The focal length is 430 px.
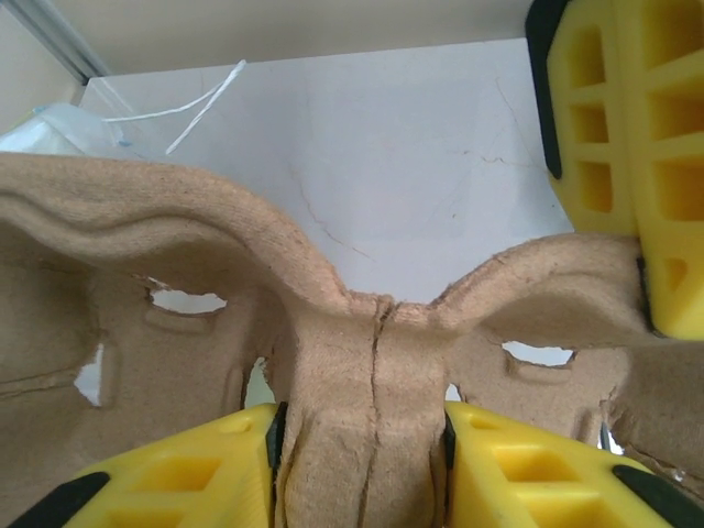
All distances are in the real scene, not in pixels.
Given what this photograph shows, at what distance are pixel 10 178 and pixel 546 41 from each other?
4.11 inches

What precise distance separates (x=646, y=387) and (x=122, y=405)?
135 millimetres

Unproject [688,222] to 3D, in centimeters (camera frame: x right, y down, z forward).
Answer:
(5.3, -0.6, 6.8)

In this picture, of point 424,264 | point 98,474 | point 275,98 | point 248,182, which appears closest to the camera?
point 98,474

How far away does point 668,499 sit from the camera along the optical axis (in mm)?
56

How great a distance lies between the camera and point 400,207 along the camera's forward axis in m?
0.505

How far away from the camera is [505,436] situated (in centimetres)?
7.3

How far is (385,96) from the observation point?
573 mm

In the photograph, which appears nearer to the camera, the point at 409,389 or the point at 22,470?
the point at 409,389

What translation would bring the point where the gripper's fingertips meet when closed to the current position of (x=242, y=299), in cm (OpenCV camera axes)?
(-2.8, -2.6, 0.9)

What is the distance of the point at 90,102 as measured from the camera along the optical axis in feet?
2.251

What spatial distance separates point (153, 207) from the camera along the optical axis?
0.239 feet

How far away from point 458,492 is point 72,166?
86 mm

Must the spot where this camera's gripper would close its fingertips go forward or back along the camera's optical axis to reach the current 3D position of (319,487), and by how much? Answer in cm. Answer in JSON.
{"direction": "back", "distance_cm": 2.2}

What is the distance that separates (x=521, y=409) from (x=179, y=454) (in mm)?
79

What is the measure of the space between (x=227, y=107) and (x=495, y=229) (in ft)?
1.353

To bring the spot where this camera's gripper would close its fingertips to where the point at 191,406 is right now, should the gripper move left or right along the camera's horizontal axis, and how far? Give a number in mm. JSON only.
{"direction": "left", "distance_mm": 41}

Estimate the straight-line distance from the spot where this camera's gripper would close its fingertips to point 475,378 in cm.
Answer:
3.1

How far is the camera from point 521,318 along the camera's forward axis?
9.5 cm

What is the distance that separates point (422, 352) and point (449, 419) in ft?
0.049

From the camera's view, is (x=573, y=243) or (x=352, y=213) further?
(x=352, y=213)

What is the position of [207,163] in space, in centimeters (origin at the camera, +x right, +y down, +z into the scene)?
(-19.7, -13.6, 58.5)

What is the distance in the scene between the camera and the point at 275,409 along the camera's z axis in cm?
8.6

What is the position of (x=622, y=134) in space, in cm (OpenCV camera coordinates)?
(4.7, -2.3, 7.6)

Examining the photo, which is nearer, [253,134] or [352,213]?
[352,213]

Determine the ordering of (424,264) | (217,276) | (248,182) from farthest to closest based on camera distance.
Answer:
(248,182)
(424,264)
(217,276)

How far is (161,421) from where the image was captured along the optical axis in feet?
0.352
